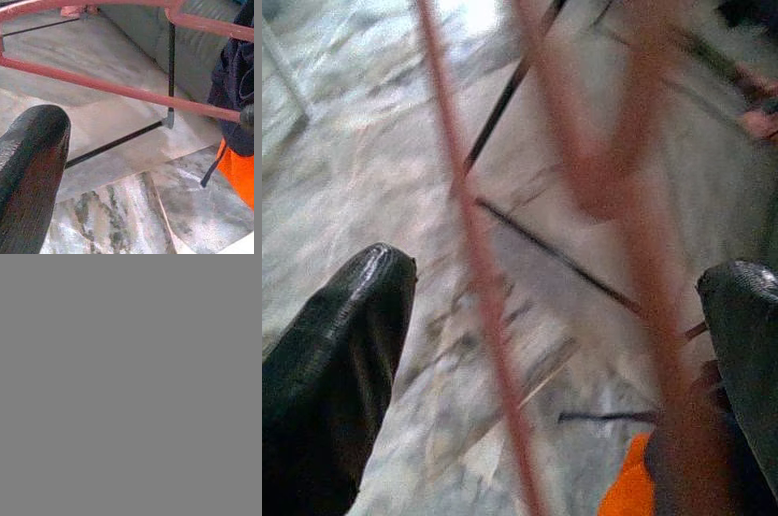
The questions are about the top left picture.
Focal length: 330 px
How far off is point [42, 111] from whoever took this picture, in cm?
9.4 cm.
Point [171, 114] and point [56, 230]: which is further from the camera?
Point [171, 114].
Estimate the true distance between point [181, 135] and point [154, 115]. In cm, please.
11.2 cm.
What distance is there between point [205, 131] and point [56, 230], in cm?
55.7 cm.
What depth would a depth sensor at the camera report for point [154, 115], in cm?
107.9 cm.
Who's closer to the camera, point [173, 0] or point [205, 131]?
Point [173, 0].
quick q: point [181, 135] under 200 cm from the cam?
Yes.
